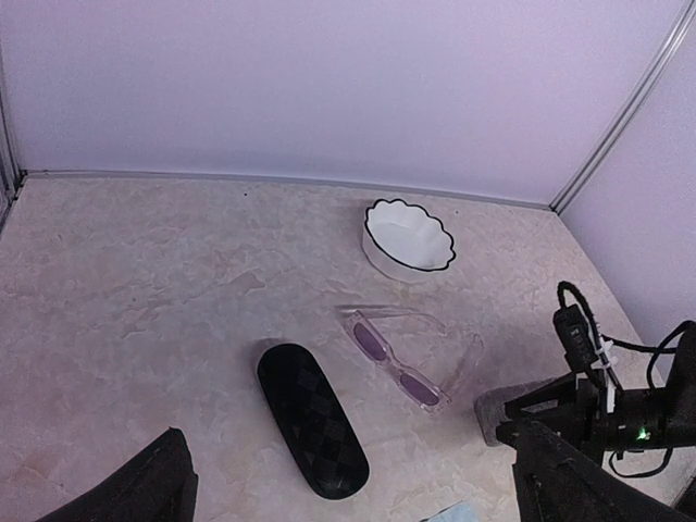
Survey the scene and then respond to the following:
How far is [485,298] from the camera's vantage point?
56.7cm

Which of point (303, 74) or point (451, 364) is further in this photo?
point (303, 74)

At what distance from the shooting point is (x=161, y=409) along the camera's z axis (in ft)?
1.02

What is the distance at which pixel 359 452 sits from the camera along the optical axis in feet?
1.06

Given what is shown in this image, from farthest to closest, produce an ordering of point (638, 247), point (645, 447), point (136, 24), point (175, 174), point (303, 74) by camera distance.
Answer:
point (638, 247)
point (175, 174)
point (303, 74)
point (136, 24)
point (645, 447)

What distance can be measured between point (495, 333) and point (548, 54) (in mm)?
501

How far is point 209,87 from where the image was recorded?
46.2cm

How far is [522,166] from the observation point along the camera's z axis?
779mm

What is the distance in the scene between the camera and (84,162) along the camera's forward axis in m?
0.47

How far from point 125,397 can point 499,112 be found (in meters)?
0.72

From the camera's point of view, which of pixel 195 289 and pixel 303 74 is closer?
pixel 195 289

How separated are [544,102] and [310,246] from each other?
0.54 meters

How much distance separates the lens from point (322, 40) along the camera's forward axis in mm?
459

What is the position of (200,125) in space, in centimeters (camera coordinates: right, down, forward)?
(-21.4, -19.6, 50.3)

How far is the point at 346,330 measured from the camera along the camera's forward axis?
1.458 ft

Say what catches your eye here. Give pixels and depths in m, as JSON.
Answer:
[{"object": "closed black case", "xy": [313, 419], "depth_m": 0.323}, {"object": "white scalloped bowl", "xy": [407, 237], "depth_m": 0.583}]

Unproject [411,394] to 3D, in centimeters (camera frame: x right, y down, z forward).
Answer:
(7.0, 14.8, 40.9)

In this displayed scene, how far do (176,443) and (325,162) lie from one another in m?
0.58
